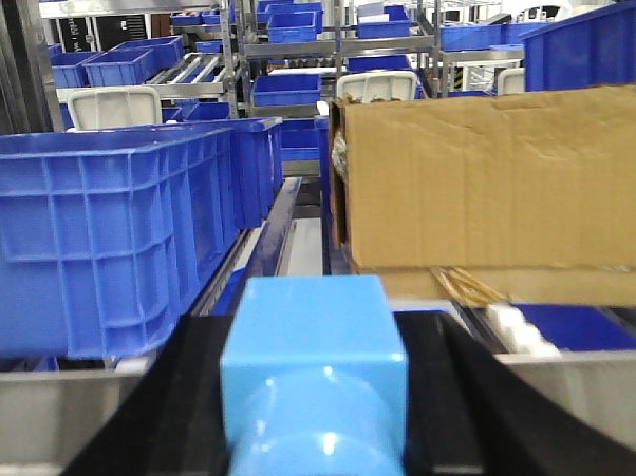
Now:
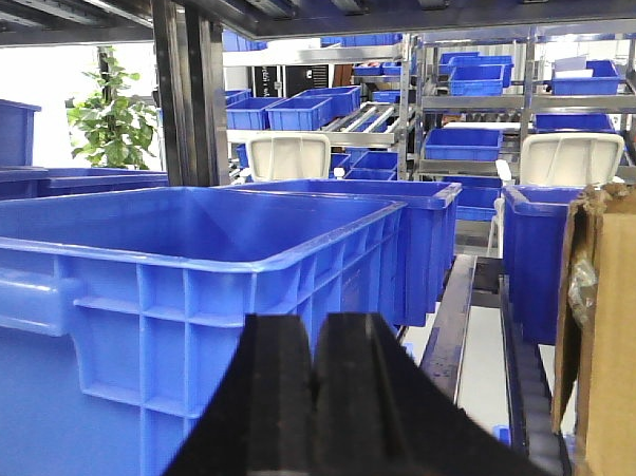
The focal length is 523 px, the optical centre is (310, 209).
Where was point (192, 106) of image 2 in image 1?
[15, 62]
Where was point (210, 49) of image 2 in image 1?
[26, 1]
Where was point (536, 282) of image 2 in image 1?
hidden
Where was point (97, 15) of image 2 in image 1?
out of view
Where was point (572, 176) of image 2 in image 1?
hidden
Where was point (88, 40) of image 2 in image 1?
out of view
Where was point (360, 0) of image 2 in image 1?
out of view
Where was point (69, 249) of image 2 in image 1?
out of view
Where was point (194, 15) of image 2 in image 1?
out of view
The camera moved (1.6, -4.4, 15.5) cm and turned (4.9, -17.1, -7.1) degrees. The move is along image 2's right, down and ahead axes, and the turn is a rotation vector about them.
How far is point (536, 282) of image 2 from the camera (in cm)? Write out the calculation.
Same point in image 1: hidden, so can't triangulate
Depth: about 62.4 cm
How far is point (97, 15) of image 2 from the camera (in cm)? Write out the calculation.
Same point in image 1: out of view, so can't triangulate
Depth: about 112.2 cm
